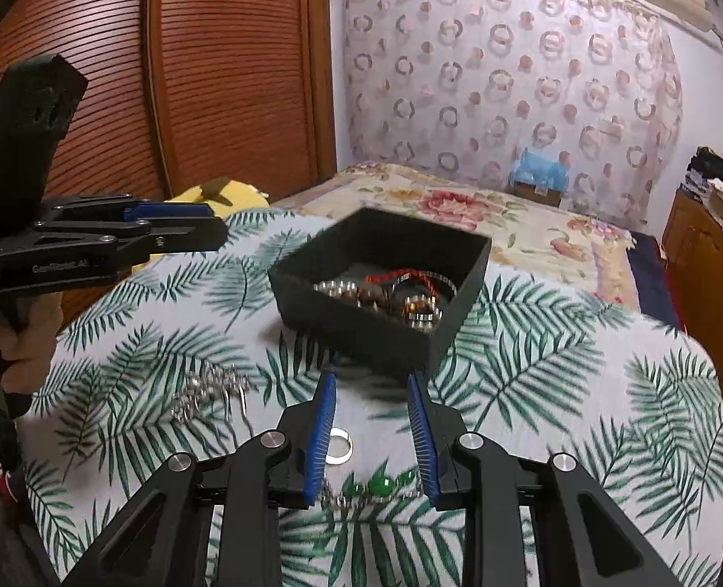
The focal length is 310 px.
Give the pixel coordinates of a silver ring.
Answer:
[340, 445]

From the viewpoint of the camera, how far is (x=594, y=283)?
717 mm

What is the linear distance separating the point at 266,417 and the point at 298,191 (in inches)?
48.56

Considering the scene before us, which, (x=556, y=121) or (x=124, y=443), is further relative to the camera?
(x=556, y=121)

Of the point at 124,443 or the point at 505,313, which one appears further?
the point at 505,313

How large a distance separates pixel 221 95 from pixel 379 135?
1.470 m

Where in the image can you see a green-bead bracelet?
[381, 486]

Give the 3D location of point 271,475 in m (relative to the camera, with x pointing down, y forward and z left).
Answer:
(0.045, 0.066, 0.023)

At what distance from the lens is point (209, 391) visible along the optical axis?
0.655ft

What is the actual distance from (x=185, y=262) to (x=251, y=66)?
3.082 ft

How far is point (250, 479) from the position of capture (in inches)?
2.38

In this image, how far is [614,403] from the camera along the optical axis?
6.32 inches

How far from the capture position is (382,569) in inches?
4.20

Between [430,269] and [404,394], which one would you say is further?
[430,269]

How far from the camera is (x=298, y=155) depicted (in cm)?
123.6

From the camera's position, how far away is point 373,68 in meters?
1.758

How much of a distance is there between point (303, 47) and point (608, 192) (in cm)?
186.7

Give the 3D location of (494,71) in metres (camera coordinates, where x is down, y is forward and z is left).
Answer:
(-1.379, 1.423, -0.796)

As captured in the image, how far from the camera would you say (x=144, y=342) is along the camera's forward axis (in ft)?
0.791
